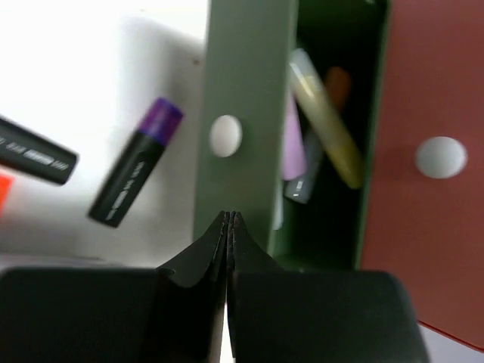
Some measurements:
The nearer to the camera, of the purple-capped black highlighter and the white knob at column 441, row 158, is the white knob.
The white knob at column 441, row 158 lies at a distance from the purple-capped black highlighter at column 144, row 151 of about 19 cm.
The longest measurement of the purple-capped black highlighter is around 10 cm.
